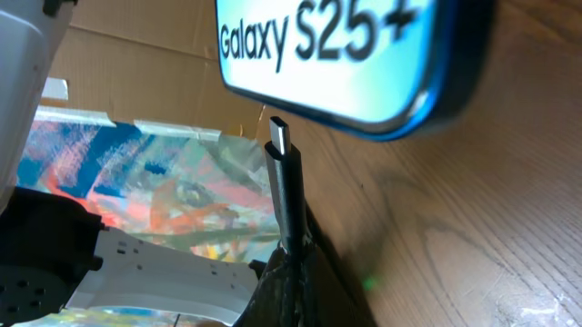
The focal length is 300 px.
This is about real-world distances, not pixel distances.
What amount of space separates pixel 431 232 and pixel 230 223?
89.1 cm

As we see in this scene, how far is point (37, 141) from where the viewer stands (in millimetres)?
764

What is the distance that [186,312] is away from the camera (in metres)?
0.308

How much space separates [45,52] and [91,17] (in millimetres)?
579

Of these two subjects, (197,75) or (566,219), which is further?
(197,75)

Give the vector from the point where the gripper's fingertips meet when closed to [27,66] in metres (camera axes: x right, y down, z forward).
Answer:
(-0.150, -0.090, 0.074)

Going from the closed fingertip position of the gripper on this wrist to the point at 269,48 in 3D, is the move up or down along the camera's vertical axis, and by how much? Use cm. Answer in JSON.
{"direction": "up", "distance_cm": 5.7}

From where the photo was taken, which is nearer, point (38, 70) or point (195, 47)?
point (38, 70)

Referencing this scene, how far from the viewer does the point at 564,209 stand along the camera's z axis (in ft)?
0.760

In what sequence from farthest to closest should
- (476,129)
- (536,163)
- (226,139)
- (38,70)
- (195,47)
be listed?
(226,139), (195,47), (476,129), (536,163), (38,70)

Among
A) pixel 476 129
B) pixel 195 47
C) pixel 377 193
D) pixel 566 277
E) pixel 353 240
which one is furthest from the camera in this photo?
pixel 195 47

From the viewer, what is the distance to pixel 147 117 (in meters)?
0.786

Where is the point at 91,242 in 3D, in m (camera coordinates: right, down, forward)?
(-0.185, 0.075, 0.275)

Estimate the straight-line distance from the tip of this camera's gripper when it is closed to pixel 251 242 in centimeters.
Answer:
117.4

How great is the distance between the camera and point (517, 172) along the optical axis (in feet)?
0.861

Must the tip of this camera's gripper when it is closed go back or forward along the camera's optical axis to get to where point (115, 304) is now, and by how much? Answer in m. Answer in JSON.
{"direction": "forward", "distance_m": 0.171}

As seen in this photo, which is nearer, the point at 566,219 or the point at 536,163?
the point at 566,219

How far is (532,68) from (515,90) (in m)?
0.021

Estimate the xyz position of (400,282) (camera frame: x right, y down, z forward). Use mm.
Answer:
(141, 152, 368)

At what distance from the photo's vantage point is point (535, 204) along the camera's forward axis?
24.8 cm

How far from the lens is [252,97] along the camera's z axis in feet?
0.231

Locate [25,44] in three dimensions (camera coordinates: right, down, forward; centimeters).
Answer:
(-14.5, -6.5, 16.1)

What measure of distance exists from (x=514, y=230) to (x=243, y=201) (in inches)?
35.21

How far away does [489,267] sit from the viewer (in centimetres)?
27.6

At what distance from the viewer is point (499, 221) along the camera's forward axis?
27.2 centimetres

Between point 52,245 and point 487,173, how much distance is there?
40.1cm

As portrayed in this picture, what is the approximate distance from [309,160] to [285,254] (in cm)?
51.4
